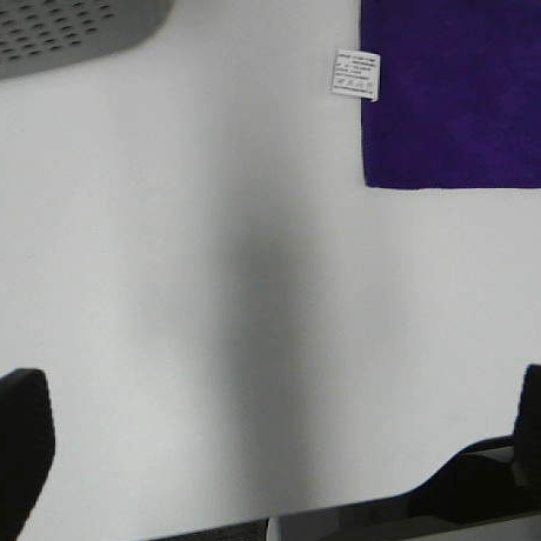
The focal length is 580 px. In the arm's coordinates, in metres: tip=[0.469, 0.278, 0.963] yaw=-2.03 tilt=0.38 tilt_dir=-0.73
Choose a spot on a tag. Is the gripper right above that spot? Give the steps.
Tag: at (358, 73)
Going straight down, the gripper lands at: (237, 311)
Gap right in the image ≈ 0.070 m
Gap up in the image ≈ 0.145 m
Image right, in the arm's axes = (cos(yaw), sin(yaw)) = (cos(-2.03), sin(-2.03)) = (-0.443, -0.896)
Image up, in the arm's axes = (-sin(yaw), cos(yaw)) = (0.896, -0.443)
Move = gap right * image right + gap up * image up = 0.070 * (-0.443, -0.896) + 0.145 * (0.896, -0.443) = (0.099, -0.127) m
Target = tip + move = (0.469, 0.278) + (0.099, -0.127) = (0.568, 0.151) m
Length of the move = sqrt(0.099^2 + (-0.127)^2) = 0.161 m
Lined up (within 0.02 m)? 0.161 >= 0.02, so no
